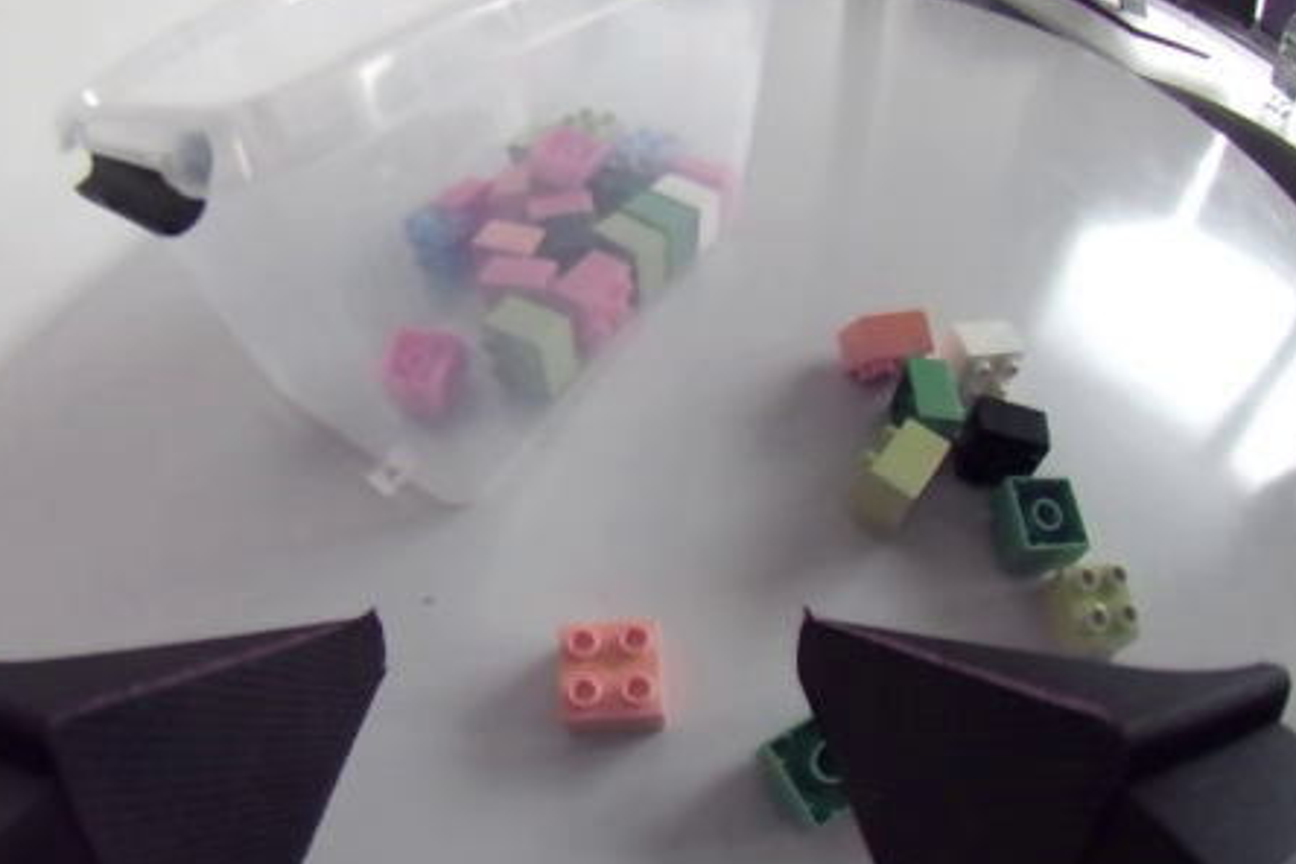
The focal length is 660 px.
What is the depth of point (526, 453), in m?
0.267
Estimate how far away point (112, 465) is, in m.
0.293
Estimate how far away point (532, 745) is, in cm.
20.0
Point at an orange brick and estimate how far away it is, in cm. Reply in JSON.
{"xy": [611, 678], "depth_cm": 19.1}
